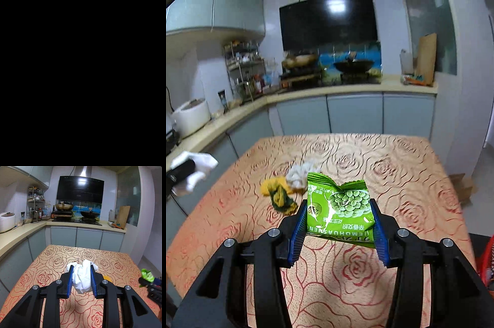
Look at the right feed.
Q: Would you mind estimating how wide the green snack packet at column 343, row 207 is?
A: About 1.8 inches, judging by the image.
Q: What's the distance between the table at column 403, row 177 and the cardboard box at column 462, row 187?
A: Estimated: 33.5 inches.
